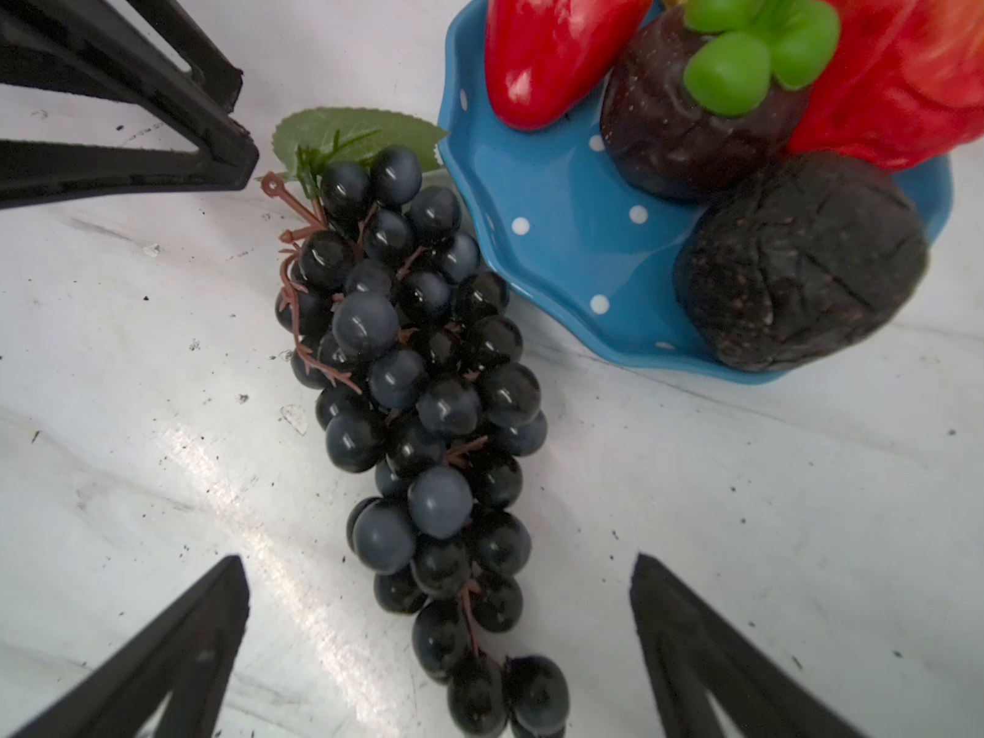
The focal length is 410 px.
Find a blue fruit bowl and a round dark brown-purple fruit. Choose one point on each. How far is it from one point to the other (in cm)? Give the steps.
Blue fruit bowl: pixel (580, 239), depth ≈ 16.8 cm
Round dark brown-purple fruit: pixel (802, 262), depth ≈ 11.1 cm
Difference in the image plane ≈ 4.5 cm
Depth difference = 16.8 − 11.1 = 5.7 cm
Total distance = √(difference in the image plane² + depth difference²) = √(4.5² + 5.7²) = 7.3 cm
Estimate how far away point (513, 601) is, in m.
0.138
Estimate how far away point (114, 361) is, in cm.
17.0
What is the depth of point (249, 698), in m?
0.148
